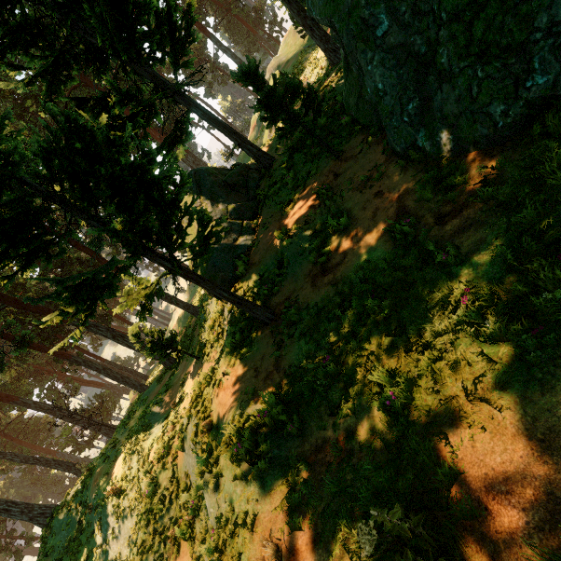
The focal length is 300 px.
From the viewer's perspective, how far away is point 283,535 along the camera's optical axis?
3.99m

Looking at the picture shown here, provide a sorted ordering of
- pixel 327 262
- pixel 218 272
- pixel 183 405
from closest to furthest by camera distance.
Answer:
1. pixel 327 262
2. pixel 218 272
3. pixel 183 405

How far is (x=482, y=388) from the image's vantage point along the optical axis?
3112 millimetres

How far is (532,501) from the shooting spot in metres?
2.37

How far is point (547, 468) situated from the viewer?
8.03 ft

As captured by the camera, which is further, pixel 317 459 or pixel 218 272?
pixel 218 272

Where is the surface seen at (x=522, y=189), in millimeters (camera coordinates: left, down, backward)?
(-2937, -1110, -3636)

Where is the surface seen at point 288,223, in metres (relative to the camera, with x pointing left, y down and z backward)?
(-0.25, -1.84, -9.44)

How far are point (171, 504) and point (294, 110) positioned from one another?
13.5 m

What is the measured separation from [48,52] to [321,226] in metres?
12.8

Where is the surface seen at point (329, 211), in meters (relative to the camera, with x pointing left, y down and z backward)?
(-1.32, -1.89, -8.06)

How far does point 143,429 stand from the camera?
50.8 ft

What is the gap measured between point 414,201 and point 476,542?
188 inches

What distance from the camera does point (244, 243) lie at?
11.0 metres

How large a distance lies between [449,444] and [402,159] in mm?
5580

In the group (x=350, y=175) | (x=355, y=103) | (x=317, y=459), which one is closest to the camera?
(x=317, y=459)

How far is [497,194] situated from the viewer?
396 centimetres

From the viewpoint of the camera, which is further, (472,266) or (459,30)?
(459,30)

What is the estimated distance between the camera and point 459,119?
496cm

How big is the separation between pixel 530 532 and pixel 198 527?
9162 millimetres

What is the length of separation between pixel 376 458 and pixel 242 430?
260cm

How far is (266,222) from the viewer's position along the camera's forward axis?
1094 centimetres
